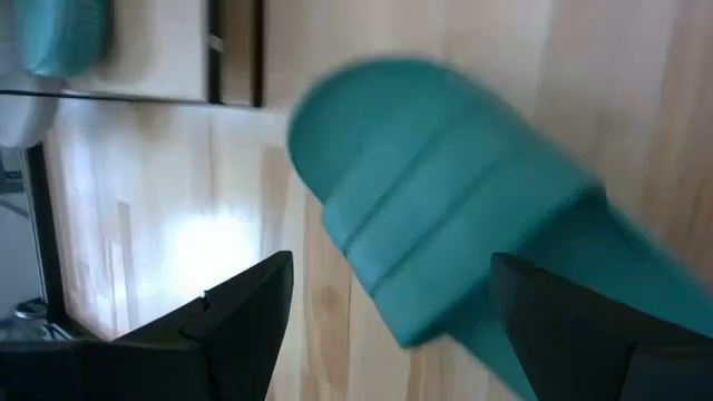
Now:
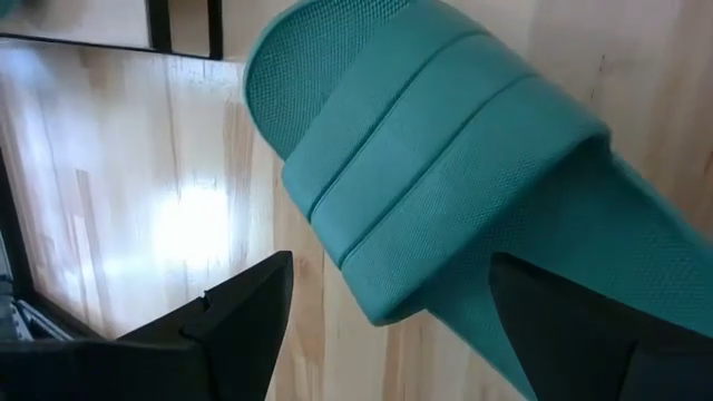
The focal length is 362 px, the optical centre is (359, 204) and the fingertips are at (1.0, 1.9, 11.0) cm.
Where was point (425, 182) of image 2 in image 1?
[446, 226]
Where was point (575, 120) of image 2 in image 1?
[572, 178]
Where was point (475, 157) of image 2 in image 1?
[488, 207]
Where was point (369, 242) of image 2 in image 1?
[399, 274]
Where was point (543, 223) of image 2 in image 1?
[549, 262]
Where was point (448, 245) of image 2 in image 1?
[467, 279]
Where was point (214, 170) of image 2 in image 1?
[250, 205]
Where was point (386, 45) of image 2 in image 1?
[412, 111]
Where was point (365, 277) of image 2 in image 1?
[395, 305]
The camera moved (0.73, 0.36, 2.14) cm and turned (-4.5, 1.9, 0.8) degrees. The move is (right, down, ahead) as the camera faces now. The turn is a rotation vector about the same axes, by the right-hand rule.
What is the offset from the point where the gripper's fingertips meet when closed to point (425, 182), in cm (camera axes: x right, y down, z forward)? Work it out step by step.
Match in image 1: (446, 226)
Lens distortion: small
Without the rotation = (446, 226) rotated by (4.5, -1.9, -0.8) degrees = (433, 196)
Shift in y = 196 − 182 = 14 px
Pixels from centre = 196 − 204 = -8 px
Depth = (focal length × move down − pixels from centre × move ahead) ÷ shift = (362 × 0.36 − (-8) × 2.14) ÷ 14 = (130.32 − (-17.12)) ÷ 14 = 147.44 ÷ 14 = 10.5 cm
Right of the camera = (x − centre x) × depth ÷ focal length = (425 − 359) × 10.5 ÷ 362 = 1.9 cm
Down from the camera = (y − centre y) × depth ÷ focal length = (182 − 204) × 10.5 ÷ 362 = -0.6 cm
Offset = (right, down, depth) − fingertips = (1.9, -0.6, 10.5) − (1.0, 1.9, 11.0) = (0.9, -2.5, -0.5) cm
Between the fingers? no
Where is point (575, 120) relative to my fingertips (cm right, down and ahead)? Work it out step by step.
Match in image 1: (572, 178)
Lens distortion: small
Without the rotation = (572, 178) rotated by (4.5, -1.9, -0.8) degrees = (557, 147)
Shift in y = 147 − 120 = 27 px
Pixels from centre = 147 − 204 = -57 px
Depth = (focal length × move down − pixels from centre × move ahead) ÷ shift = (362 × 0.36 − (-57) × 2.14) ÷ 27 = (130.32 − (-121.98)) ÷ 27 = 252.3 ÷ 27 = 9.3 cm
Right of the camera = (x − centre x) × depth ÷ focal length = (575 − 359) × 9.3 ÷ 362 = 5.5 cm
Down from the camera = (y − centre y) × depth ÷ focal length = (120 − 204) × 9.3 ÷ 362 = -2.2 cm
Offset = (right, down, depth) − fingertips = (5.5, -2.2, 9.3) − (1.0, 1.9, 11.0) = (4.5, -4.1, -1.7) cm
Between the fingers? no
